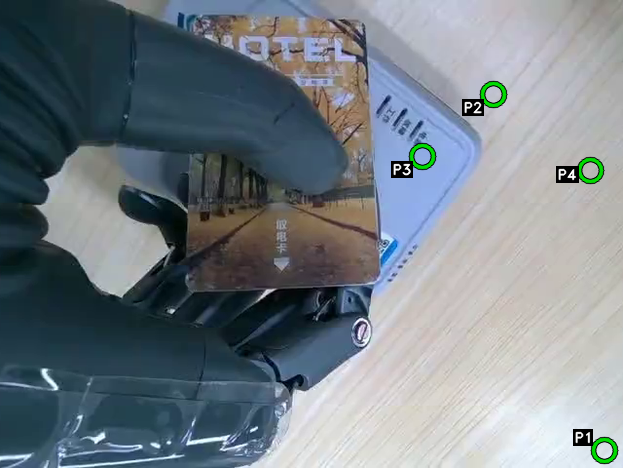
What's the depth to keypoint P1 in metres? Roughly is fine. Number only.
0.31
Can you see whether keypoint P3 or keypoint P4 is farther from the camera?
keypoint P4
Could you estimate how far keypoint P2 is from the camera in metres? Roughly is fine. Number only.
0.19
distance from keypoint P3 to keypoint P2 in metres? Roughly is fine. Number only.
0.06
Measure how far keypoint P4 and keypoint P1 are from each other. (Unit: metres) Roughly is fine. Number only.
0.24
